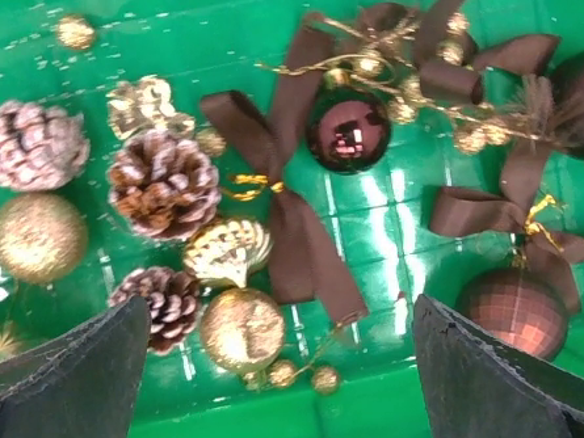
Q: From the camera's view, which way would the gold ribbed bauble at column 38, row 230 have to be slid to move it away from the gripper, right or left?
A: Left
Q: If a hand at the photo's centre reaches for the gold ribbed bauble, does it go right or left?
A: Left
